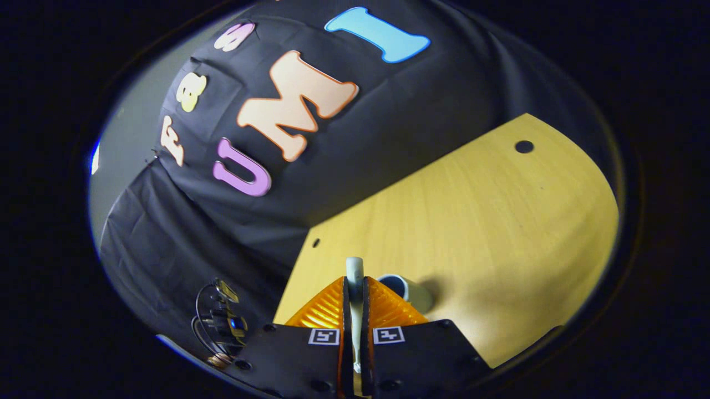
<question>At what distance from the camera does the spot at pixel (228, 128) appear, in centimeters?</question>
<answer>50.7 cm or so.</answer>
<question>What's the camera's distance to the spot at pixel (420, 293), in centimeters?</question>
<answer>About 24.2 cm from the camera.</answer>
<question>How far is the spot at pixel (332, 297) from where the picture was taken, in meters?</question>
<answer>I'd say 0.100 m.</answer>
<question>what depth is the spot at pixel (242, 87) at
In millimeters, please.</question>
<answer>Depth: 393 mm.</answer>
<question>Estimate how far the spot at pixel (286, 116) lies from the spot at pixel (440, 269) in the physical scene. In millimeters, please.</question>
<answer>Around 626 mm, point to point.</answer>
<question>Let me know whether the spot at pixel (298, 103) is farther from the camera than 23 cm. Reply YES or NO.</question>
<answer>YES</answer>
